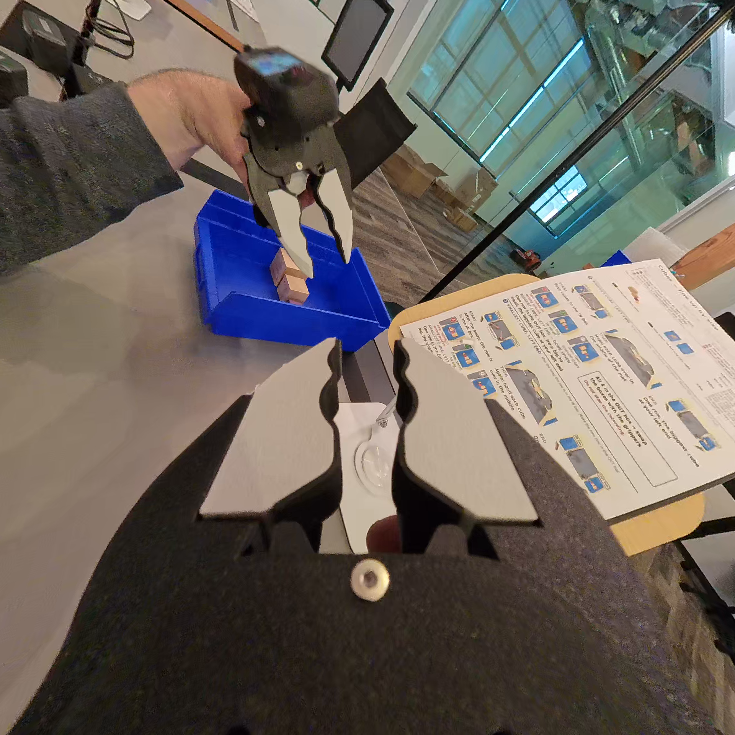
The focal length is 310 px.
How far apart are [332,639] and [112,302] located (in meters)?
0.479

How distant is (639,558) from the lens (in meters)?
2.554

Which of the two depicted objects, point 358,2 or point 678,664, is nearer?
point 358,2

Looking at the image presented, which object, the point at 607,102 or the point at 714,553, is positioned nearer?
the point at 714,553

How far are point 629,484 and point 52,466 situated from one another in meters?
0.546

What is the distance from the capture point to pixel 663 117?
355.2cm

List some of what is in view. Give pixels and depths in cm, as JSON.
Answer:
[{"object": "grey table", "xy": [99, 358], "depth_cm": 34.3}, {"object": "black rod", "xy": [557, 171], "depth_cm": 145.9}, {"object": "blue bin", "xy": [278, 326], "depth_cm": 46.6}, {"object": "tan board", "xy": [665, 525], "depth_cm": 29.5}]

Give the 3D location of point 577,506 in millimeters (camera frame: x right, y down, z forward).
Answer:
(44, 29, 65)

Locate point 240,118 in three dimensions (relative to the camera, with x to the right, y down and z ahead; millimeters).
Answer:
(-115, -226, 280)

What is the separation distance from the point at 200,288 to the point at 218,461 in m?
0.446

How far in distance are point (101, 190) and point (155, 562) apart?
37.5cm

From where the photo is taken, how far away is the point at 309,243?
594 millimetres

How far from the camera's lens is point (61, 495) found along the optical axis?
267 millimetres

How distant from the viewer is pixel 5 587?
0.225 m

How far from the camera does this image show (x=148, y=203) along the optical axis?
51.1 centimetres

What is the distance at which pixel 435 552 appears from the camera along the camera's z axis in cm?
5.6

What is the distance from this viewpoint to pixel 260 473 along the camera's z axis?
0.229ft

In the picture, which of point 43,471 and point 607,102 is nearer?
point 43,471
